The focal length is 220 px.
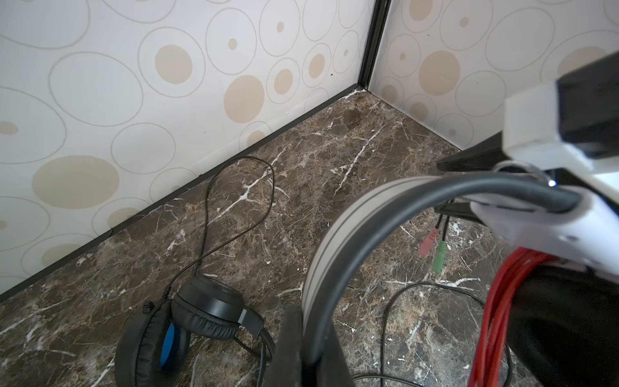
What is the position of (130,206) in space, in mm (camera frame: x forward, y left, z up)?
(456, 372, -27)

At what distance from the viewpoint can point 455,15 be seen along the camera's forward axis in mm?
491

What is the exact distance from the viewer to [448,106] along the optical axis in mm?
599

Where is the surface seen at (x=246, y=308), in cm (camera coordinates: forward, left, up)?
(31.0, 8.6, -15.3)

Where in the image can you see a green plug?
[439, 251]

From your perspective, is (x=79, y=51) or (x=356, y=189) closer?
(x=79, y=51)

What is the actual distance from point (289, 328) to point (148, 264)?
440 mm

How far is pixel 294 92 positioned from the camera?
0.581 m

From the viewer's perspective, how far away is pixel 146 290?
37.5 centimetres

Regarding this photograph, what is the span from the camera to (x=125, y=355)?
0.817 feet

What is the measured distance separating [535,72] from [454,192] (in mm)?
607

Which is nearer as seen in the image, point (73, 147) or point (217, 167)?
point (73, 147)

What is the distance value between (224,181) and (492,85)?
2.149 feet

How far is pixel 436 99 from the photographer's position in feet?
2.006

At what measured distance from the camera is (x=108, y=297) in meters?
0.368

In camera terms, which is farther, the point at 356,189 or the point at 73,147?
the point at 356,189

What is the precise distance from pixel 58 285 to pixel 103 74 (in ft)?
1.131

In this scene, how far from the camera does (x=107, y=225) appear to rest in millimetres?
443
